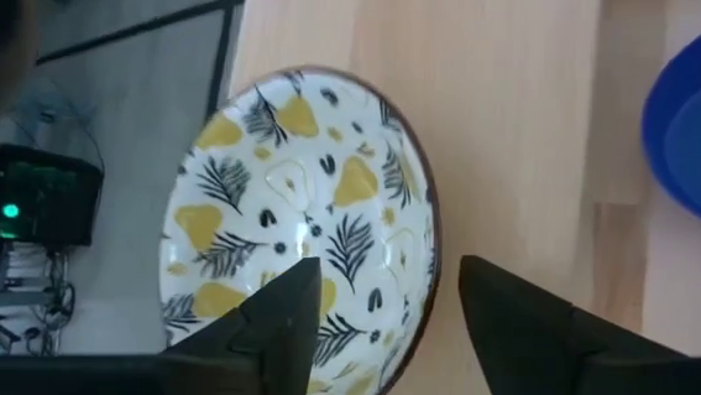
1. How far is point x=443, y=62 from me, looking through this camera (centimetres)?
18.4
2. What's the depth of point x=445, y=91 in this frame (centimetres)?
18.0
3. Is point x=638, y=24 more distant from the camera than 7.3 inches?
yes
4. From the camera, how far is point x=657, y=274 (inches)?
9.4
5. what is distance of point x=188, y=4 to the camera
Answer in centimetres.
157.6
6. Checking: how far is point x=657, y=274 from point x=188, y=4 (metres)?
1.759
